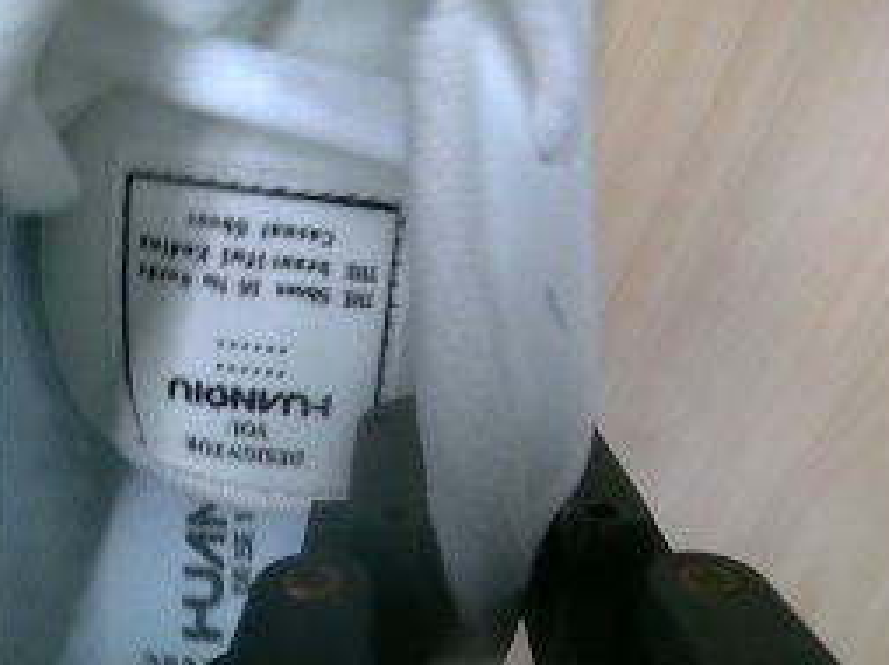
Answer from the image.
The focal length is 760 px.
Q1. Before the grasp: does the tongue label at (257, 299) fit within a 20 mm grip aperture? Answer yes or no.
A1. no

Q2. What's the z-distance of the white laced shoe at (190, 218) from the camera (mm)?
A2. approximately 118 mm

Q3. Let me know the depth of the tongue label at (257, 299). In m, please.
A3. approximately 0.121 m

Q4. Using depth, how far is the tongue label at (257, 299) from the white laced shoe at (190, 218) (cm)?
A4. approximately 1.6 cm

